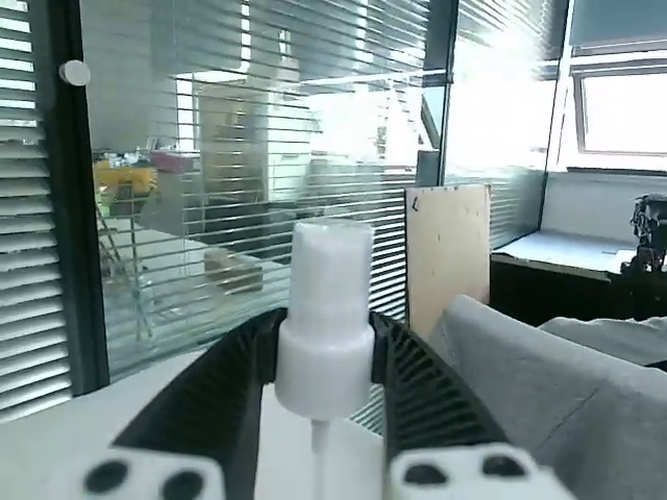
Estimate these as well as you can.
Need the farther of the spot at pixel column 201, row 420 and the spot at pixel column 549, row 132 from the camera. The spot at pixel column 549, row 132
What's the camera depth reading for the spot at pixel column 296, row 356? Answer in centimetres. About 12.0 centimeters
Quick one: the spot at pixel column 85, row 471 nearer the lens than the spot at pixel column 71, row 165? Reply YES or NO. YES
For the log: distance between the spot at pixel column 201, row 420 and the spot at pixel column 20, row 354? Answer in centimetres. About 62.5 centimeters
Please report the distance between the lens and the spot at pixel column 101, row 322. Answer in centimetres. About 63.1 centimeters
